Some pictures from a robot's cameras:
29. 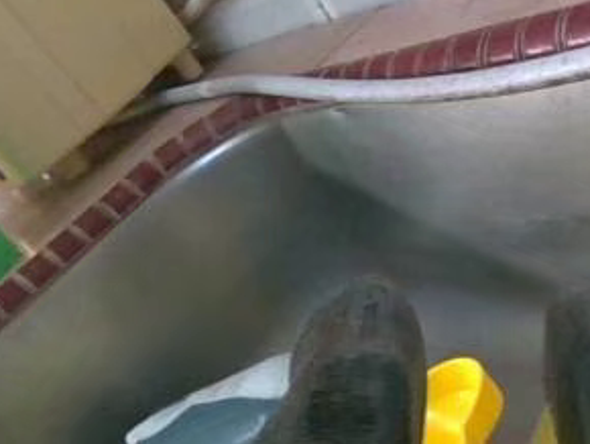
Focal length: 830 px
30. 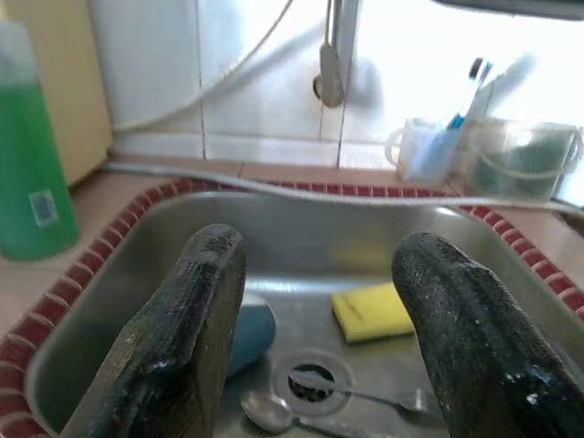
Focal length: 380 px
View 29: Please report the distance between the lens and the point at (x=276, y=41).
52.5 centimeters
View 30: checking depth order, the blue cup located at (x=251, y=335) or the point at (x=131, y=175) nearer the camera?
the blue cup located at (x=251, y=335)
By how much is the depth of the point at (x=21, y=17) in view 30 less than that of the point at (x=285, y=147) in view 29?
13.6 centimeters
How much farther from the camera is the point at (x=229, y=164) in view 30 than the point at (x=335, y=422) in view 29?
43.6 centimeters
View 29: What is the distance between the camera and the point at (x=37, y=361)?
43.7 centimeters
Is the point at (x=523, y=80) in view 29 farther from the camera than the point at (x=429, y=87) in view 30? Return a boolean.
false
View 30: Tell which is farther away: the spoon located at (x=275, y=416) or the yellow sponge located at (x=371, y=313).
the yellow sponge
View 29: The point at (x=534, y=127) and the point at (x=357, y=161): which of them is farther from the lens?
the point at (x=357, y=161)
